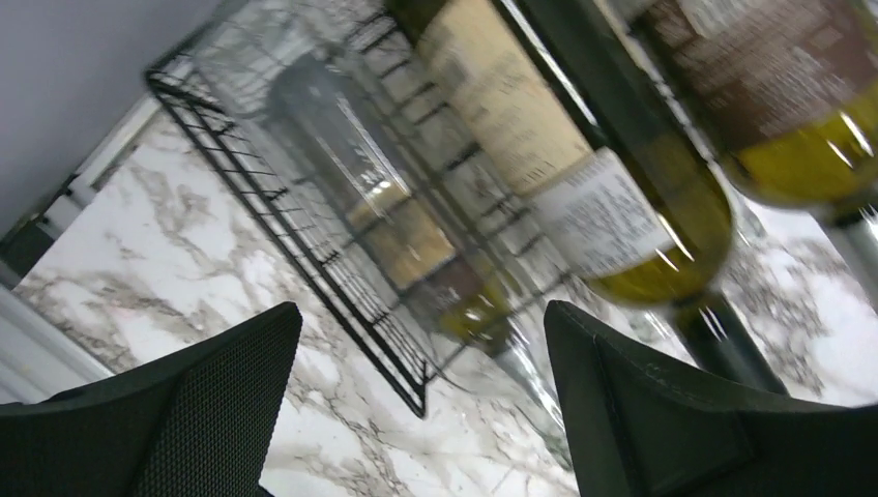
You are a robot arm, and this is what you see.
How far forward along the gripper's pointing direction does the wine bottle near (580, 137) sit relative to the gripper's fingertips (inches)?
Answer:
approximately 2.4 inches
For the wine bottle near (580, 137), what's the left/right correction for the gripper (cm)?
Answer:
6.0 centimetres right
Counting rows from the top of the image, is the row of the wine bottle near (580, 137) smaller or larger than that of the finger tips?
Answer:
smaller
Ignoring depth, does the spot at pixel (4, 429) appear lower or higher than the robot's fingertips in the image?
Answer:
lower
